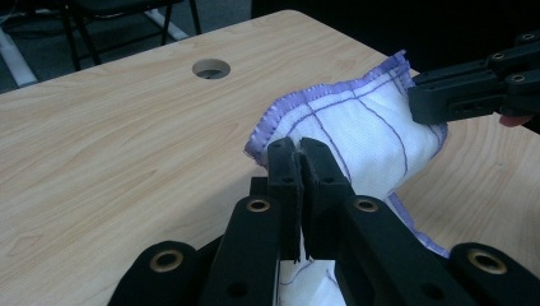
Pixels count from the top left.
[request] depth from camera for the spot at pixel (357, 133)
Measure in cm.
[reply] Approximately 12.3 cm
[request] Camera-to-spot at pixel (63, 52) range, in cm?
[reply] Approximately 136.7 cm
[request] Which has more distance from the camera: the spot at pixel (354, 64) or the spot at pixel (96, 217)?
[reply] The spot at pixel (354, 64)
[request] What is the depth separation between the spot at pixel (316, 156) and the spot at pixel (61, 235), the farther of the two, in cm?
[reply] Approximately 11.3 cm
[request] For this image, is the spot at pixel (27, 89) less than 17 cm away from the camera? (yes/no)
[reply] No
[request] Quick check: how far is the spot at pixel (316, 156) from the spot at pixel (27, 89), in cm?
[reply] Approximately 36.0 cm
